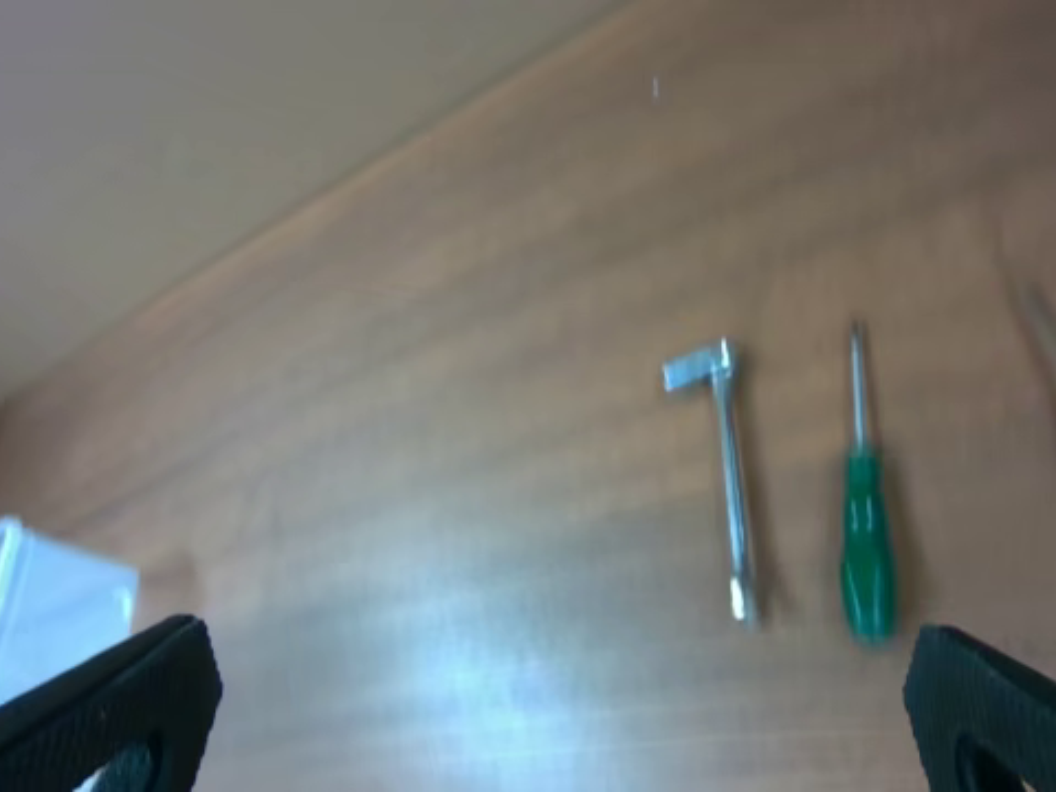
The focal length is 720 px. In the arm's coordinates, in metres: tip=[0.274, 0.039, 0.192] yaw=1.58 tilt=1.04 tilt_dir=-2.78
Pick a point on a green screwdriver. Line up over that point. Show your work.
Green screwdriver: at (867, 559)
Where the gripper would land: (857, 741)
Offset right in the image ≈ 0.018 m
Offset up in the image ≈ 0.058 m
Image right, in the arm's axes = (cos(yaw), sin(yaw)) = (cos(1.58), sin(1.58)) = (-0.009, 1.000)
Image up, in the arm's axes = (-sin(yaw), cos(yaw)) = (-1.000, -0.009)
Move = offset right · image right + offset up · image up = 0.018 · (-0.009, 1.000) + 0.058 · (-1.000, -0.009) = (-0.058, 0.017) m
Goal = tip + move = (0.274, 0.039) + (-0.058, 0.017) = (0.216, 0.056) m
Distance to move = √((-0.058)² + 0.017²) = 0.060 m
Lined up before the move (within 0.02 m)? 0.060 ≥ 0.02, so no
